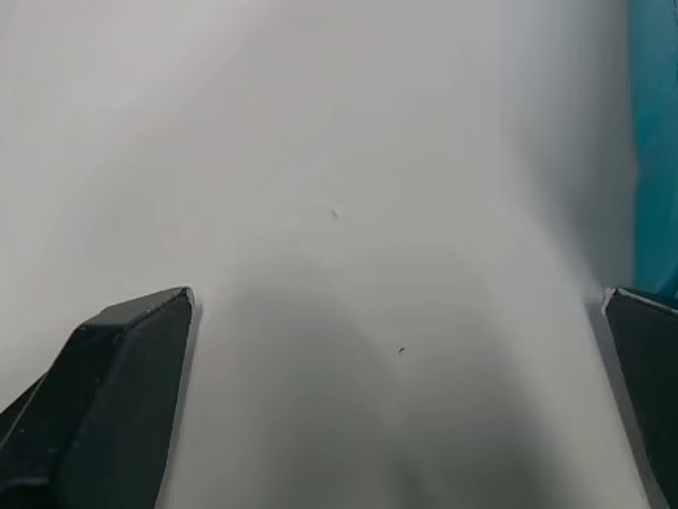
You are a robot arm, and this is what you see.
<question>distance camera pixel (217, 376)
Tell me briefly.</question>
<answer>In camera coordinates, pixel (217, 376) has a depth of 4.0 in.</answer>
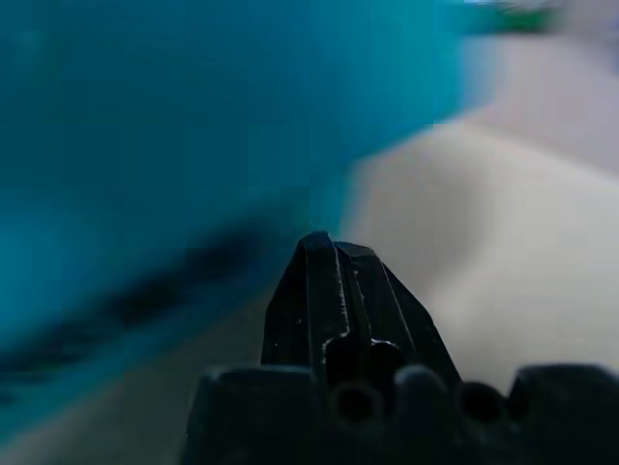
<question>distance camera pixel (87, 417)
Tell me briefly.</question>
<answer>In camera coordinates, pixel (87, 417) has a depth of 3.5 in.</answer>
